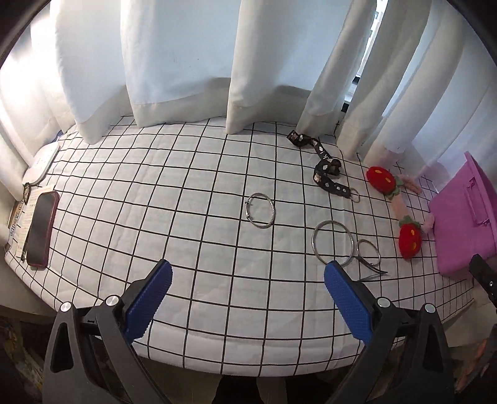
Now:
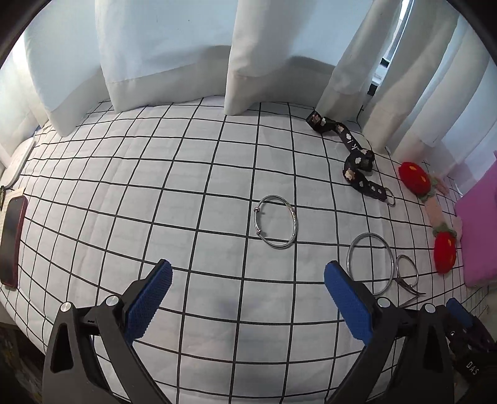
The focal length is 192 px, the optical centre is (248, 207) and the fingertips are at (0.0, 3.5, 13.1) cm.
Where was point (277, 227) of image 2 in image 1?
[261, 214]
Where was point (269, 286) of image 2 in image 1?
[253, 253]
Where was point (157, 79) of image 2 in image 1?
[174, 104]
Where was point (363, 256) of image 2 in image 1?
[326, 237]
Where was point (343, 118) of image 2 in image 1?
[319, 133]
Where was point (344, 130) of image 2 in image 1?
[318, 144]
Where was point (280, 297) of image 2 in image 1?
[261, 260]
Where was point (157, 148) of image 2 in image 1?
[176, 159]
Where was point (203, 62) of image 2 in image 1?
[209, 91]
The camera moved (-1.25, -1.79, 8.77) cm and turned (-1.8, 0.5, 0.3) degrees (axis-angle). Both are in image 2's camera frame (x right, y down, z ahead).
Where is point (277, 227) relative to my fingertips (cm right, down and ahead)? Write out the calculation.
Same point in image 1: (261, 214)
Lens distortion: small
Without the rotation = (261, 214) rotated by (1.8, -0.5, -0.3) degrees = (259, 208)
Parallax in y = 208 − 227 = -19 px
Pixels from centre = 208 − 207 = 1 px
Depth = (focal length × move down − pixels from centre × move ahead) ÷ parallax = (192 × (-1.79) − 1 × 8.77) ÷ (-19) = (-343.68 − 8.77) ÷ (-19) = -352.45 ÷ (-19) = 18.6 cm
Right of the camera = (x − centre x) × depth ÷ focal length = (277 − 248) × 18.6 ÷ 192 = 2.8 cm
Down from the camera = (y − centre y) × depth ÷ focal length = (227 − 207) × 18.6 ÷ 192 = 1.9 cm
Offset = (right, down, depth) − fingertips = (2.8, 1.9, 18.6) − (0.0, 3.5, 13.1) = (2.8, -1.6, 5.5) cm
Would closing now pinch that exact spot? no
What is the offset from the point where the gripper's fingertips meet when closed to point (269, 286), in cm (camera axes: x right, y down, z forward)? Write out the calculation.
Same point in image 1: (253, 253)
Lens distortion: too large to triangulate
Estimated depth ≈ 15.4 cm
Right of the camera ≈ 1.8 cm
Down from the camera ≈ 6.8 cm
Offset = (right, down, depth) − fingertips = (1.8, 6.8, 15.4) − (0.0, 3.5, 13.1) = (1.8, 3.3, 2.3) cm
Would closing now pinch that exact spot? no
